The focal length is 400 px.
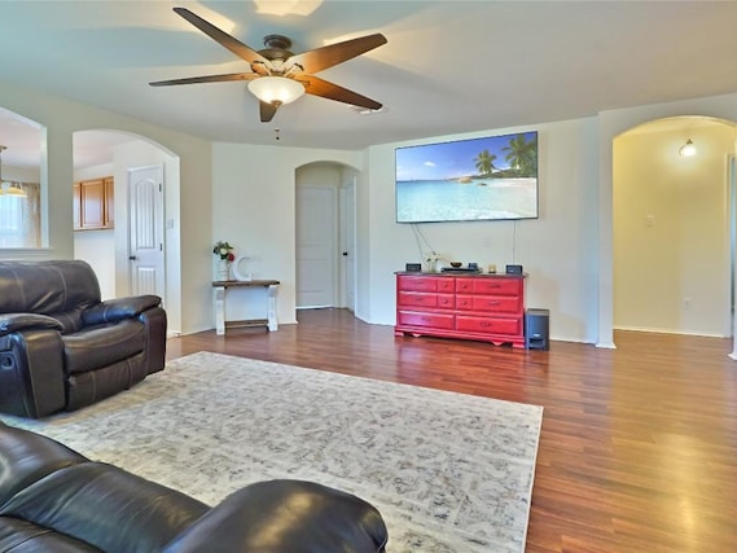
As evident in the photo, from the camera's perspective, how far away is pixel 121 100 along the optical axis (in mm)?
3694

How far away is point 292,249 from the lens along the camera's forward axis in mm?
5744

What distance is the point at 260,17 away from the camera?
2.36 meters

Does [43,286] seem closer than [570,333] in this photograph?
Yes

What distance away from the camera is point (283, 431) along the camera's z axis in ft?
7.47

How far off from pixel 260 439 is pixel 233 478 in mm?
385

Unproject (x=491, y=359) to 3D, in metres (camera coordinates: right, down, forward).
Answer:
(1.18, 0.80, 3.88)

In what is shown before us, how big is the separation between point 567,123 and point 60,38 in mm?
4694

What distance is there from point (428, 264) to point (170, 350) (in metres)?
3.23

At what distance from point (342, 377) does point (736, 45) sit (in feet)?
12.2

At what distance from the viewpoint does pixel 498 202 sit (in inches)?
189

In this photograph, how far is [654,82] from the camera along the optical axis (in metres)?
3.47

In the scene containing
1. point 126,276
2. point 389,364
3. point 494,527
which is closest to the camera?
point 494,527

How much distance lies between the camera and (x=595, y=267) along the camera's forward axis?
4452 mm

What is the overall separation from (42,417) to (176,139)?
3532 mm

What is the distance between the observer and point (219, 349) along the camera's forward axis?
4210 millimetres

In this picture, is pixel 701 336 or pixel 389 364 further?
pixel 701 336

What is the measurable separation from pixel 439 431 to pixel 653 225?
14.7 ft

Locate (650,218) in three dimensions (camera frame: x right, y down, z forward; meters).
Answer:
(3.53, -0.73, 5.10)

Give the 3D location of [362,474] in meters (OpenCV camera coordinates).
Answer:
(-0.03, 0.92, 1.85)

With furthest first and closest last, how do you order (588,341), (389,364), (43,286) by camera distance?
(588,341), (389,364), (43,286)

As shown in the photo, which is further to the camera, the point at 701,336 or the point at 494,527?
the point at 701,336

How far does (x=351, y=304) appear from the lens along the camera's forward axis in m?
7.16
